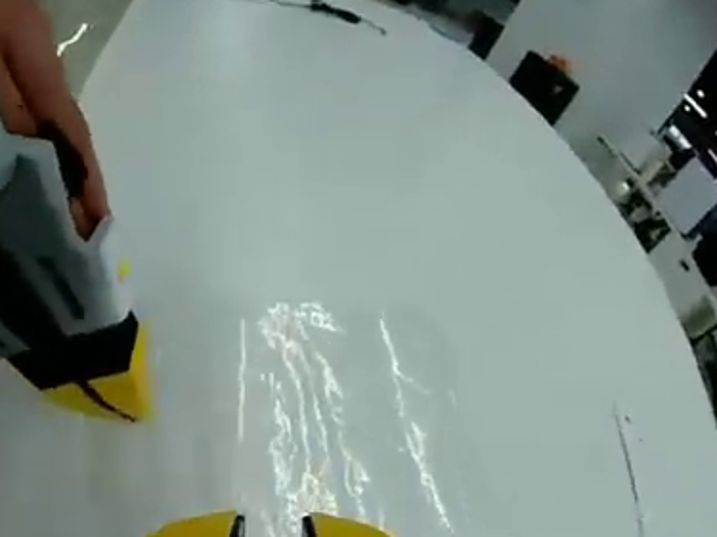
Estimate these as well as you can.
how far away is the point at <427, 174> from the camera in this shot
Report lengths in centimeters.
The camera is 44.1 centimeters from the point at <427, 174>.

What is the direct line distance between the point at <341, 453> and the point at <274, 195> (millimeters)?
Approximately 201 millimeters.

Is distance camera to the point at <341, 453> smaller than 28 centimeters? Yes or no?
Yes.

